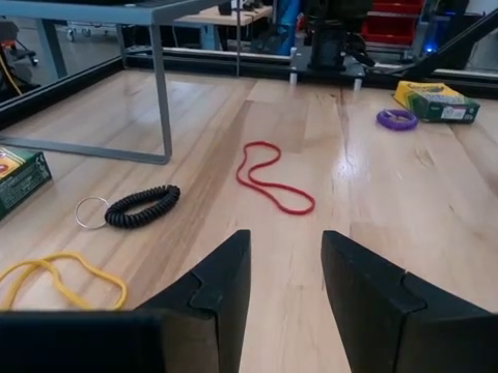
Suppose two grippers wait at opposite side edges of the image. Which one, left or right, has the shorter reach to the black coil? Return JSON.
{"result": "left"}
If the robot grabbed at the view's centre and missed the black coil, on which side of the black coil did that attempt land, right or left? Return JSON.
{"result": "right"}
